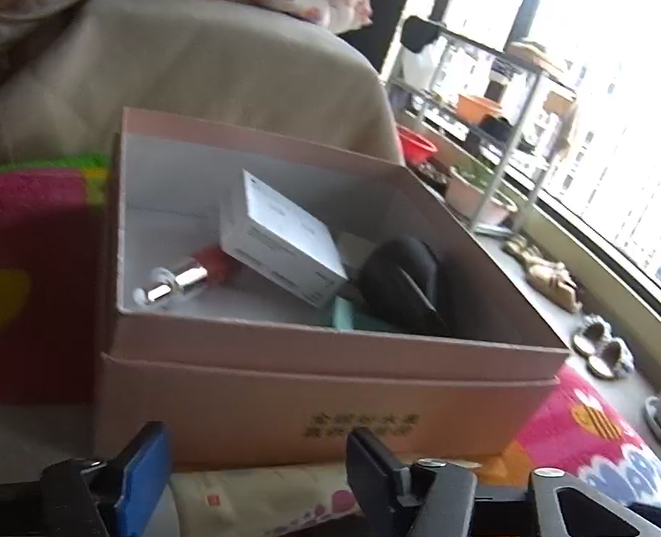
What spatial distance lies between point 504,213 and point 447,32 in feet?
3.02

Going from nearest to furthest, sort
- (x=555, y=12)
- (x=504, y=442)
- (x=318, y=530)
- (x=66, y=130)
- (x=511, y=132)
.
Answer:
(x=318, y=530) → (x=504, y=442) → (x=66, y=130) → (x=511, y=132) → (x=555, y=12)

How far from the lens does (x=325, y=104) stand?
1.438 ft

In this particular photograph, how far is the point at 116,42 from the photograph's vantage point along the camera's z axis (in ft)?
1.10

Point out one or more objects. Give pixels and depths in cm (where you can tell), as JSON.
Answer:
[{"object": "cream tube", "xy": [256, 504]}, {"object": "lipstick", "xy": [184, 280], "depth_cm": 24.7}, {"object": "small white carton", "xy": [285, 244], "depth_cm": 28.3}, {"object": "pink box", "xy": [328, 410], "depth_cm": 19.5}]

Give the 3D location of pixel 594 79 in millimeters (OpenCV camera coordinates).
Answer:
(1296, -916, 2276)

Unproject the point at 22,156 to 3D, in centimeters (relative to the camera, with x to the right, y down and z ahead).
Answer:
(-21.5, -8.4, 33.3)

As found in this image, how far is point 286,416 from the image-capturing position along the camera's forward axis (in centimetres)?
19.0

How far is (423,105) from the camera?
283.0 cm

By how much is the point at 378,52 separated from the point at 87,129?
81.2cm

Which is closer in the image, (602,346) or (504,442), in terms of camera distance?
(504,442)

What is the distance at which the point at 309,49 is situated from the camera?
0.41m

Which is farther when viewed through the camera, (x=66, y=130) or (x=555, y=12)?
(x=555, y=12)

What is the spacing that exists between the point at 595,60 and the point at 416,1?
4.294 ft

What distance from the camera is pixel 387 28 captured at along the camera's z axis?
102.7cm

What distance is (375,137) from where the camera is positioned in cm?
46.9

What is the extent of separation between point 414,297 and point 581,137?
2.44 m

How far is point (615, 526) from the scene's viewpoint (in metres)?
0.07
